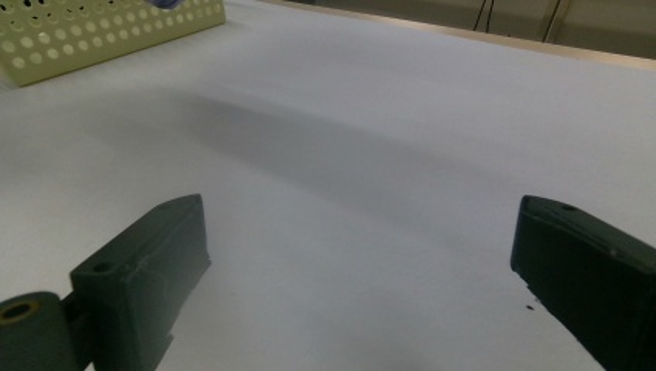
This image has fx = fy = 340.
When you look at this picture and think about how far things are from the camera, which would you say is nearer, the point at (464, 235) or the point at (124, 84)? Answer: Of the point at (464, 235) and the point at (124, 84), the shallower in depth is the point at (464, 235).
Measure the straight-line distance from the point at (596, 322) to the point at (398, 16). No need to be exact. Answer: A straight line from the point at (596, 322) to the point at (398, 16) would be 63 inches long.
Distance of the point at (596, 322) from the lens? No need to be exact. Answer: The point at (596, 322) lies at roughly 3 inches from the camera.
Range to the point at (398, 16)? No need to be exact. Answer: The estimated depth of the point at (398, 16) from the camera is 57 inches.
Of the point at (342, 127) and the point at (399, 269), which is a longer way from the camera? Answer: Of the point at (342, 127) and the point at (399, 269), the camera is farther from the point at (342, 127).
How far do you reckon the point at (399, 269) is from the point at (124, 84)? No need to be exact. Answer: distance from the point at (399, 269) to the point at (124, 84) is roughly 13 inches
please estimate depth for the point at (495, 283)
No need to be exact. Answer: From the look of it, the point at (495, 283) is 6 inches from the camera.
